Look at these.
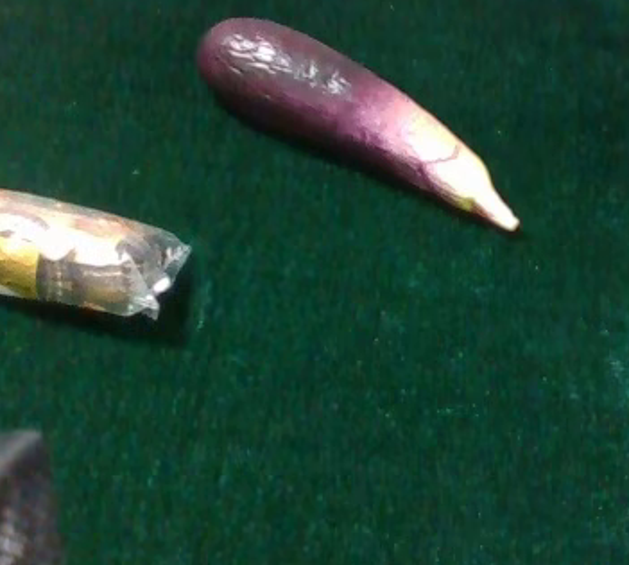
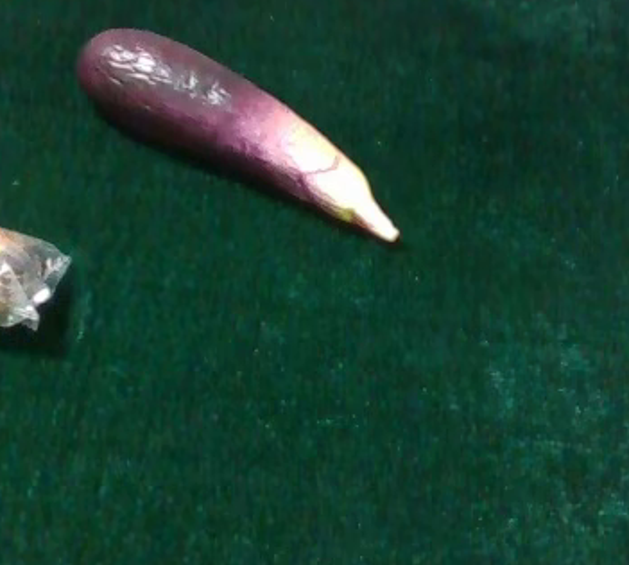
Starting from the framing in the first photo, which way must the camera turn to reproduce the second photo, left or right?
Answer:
right
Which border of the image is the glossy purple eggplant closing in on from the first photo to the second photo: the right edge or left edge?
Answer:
left edge
